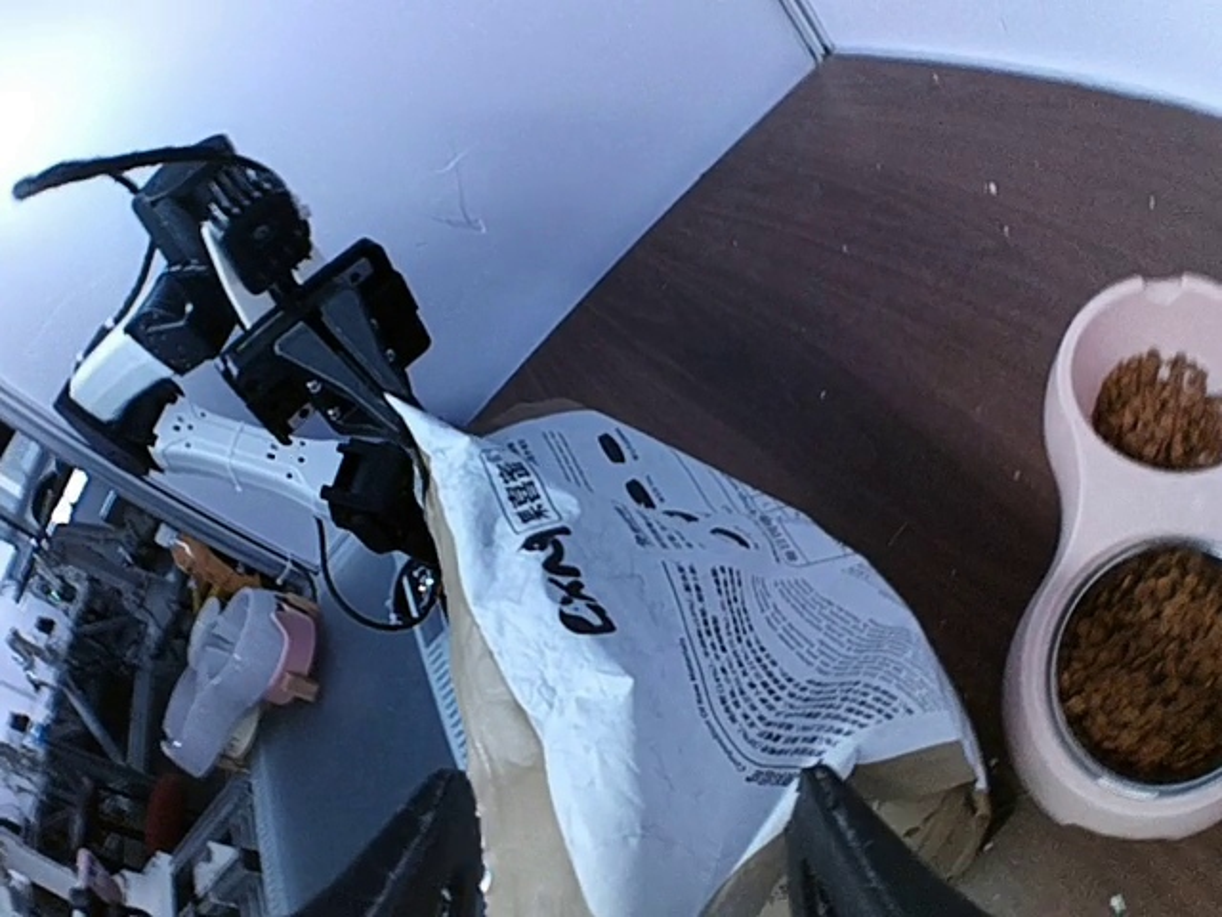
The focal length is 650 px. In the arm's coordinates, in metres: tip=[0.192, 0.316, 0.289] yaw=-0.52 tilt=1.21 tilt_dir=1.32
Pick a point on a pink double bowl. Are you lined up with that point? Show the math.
Pink double bowl: pixel (1127, 507)
Spot straight below the gripper: (944, 841)
Gap right in the image: about 0.138 m
Gap up in the image: about 0.118 m
Image right, in the arm's axes = (cos(yaw), sin(yaw)) = (cos(-0.52), sin(-0.52)) = (0.868, -0.497)
Image up, in the arm's axes = (-sin(yaw), cos(yaw)) = (0.497, 0.868)
Move = gap right * image right + gap up * image up = 0.138 * (0.868, -0.497) + 0.118 * (0.497, 0.868) = (0.178, 0.034) m
Goal = tip + move = (0.192, 0.316) + (0.178, 0.034) = (0.370, 0.350) m
Distance to move = sqrt(0.178^2 + 0.034^2) = 0.181 m
Lined up (within 0.02 m)? 0.181 >= 0.02, so no
